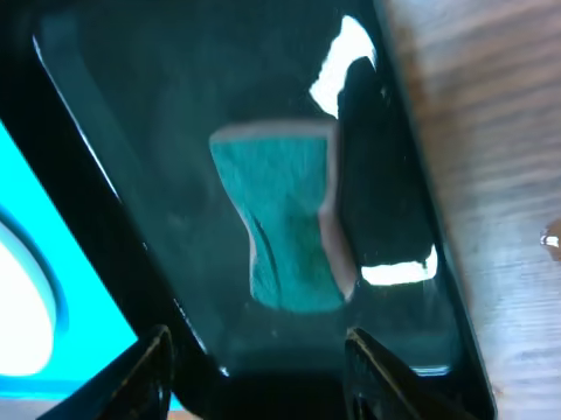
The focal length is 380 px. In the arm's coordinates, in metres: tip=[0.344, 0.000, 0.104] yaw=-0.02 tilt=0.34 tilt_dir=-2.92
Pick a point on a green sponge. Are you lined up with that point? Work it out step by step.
Green sponge: pixel (271, 165)
Going straight down, the gripper lands at: (323, 190)
Gap right in the picture: about -0.024 m
Gap up in the picture: about 0.010 m
Picture right, in the arm's axes = (cos(yaw), sin(yaw)) = (cos(-0.02), sin(-0.02)) = (1.000, -0.020)
Picture up, in the arm's axes = (-sin(yaw), cos(yaw)) = (0.020, 1.000)
Move = gap right * picture right + gap up * picture up = -0.024 * (1.000, -0.020) + 0.010 * (0.020, 1.000) = (-0.024, 0.010) m
Goal = tip + move = (0.344, 0.000) + (-0.024, 0.010) = (0.320, 0.010) m
Length of the move = sqrt((-0.024)^2 + 0.010^2) = 0.026 m
Lined up (within 0.02 m)? 0.026 >= 0.02, so no
